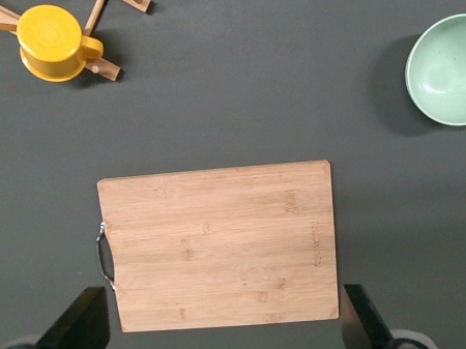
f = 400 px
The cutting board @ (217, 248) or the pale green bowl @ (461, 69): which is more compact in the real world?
the pale green bowl
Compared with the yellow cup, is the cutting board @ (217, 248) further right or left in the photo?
right
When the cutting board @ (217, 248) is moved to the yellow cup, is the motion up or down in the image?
up
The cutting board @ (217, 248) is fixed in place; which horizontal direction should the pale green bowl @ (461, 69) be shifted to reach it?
left
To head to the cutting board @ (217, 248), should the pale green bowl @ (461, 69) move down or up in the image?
down
